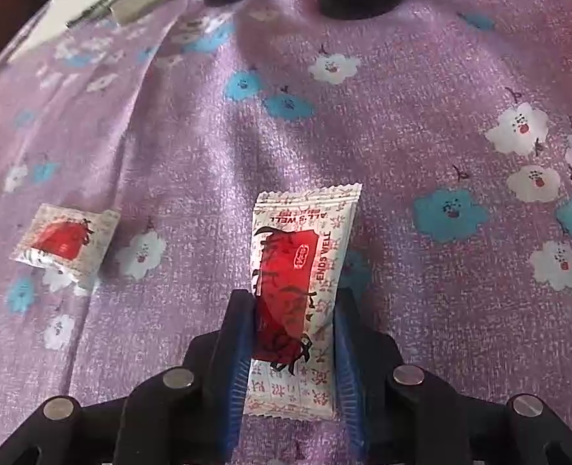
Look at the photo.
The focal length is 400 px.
[request] Depth to the spot at pixel 68,296, please. Reply in plain English.
[reply] The range from the camera to the spot at pixel 68,296 is 16.9 cm.
[request] depth of the spot at pixel 446,127
Reply in plain English.
[reply] The distance from the camera to the spot at pixel 446,127 is 15.6 cm.
[request] Tell me the distance from the viewpoint to the cloth at 409,115. Reply in plain English.
[reply] The range from the camera to the cloth at 409,115 is 16.7 cm.
[request] How far away does the packet at 301,291 sit from the point where this was shot? Reply in plain English.
[reply] The distance between the lens and the packet at 301,291 is 12.3 cm.
[request] From where this photo was taken, how far away is the spot at pixel 214,110? Reply in plain English.
[reply] The estimated depth of the spot at pixel 214,110 from the camera is 20.4 cm.
[request] Need the camera-distance difference: the spot at pixel 213,292 minus the spot at pixel 334,292. Reply in plain English.
[reply] The offset in depth of the spot at pixel 213,292 relative to the spot at pixel 334,292 is 2.9 cm.
